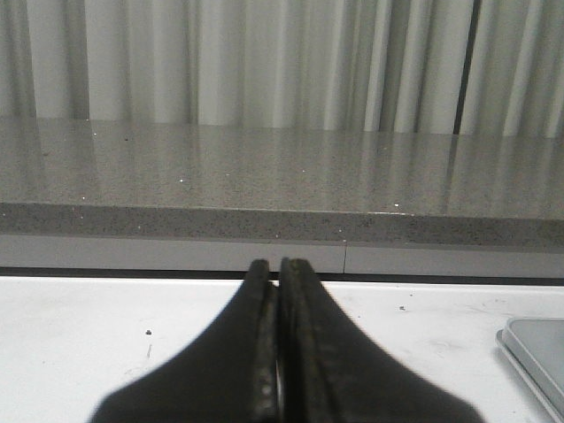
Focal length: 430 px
(1) what depth is the scale near (538,349) at
Solution: 38.7cm
(2) What distance is point (149,51) from the camera at?
Solution: 103.2cm
(3) If I'm looking through this camera, how far away is point (505,276)?
Solution: 57.6cm
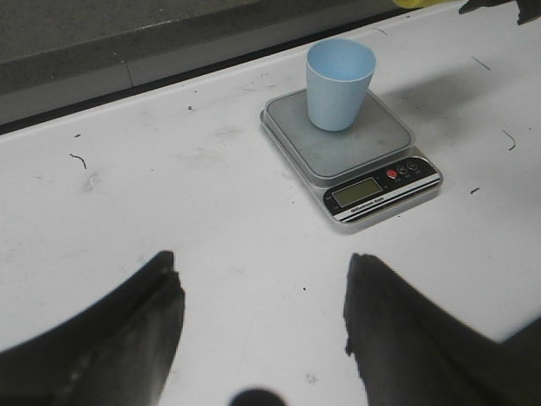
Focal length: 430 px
(4) what depth is point (498,215) at
Solution: 47.6cm
(5) What distance is point (3,58) from the camera at?
Solution: 47.8cm
(6) If I'm looking through this camera, how far away is the table near (165,187)?
Solution: 49.3cm
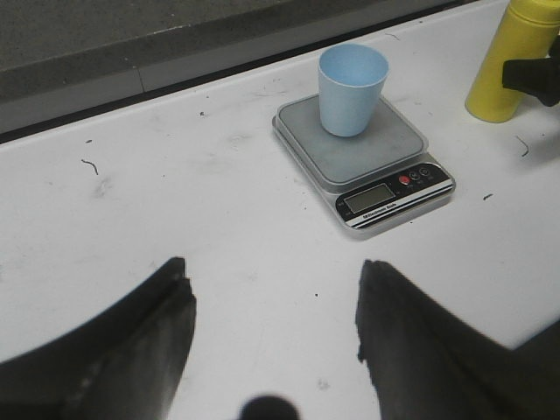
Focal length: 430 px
(7) what depth is the scale near (363,153) at
Solution: 48.7cm
(8) What distance is point (465,215) from the camera at?
Solution: 47.9cm
(9) If I'm looking through this camera, how far away is point (90,265)?
Solution: 43.4cm
